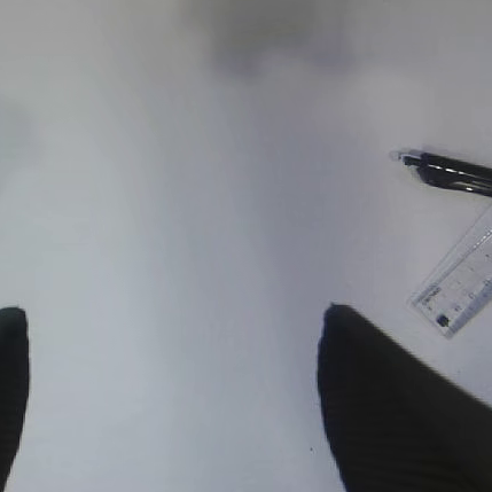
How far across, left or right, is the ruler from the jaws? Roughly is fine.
right: 17 centimeters
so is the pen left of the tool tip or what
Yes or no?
no
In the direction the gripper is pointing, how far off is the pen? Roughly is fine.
about 18 centimeters
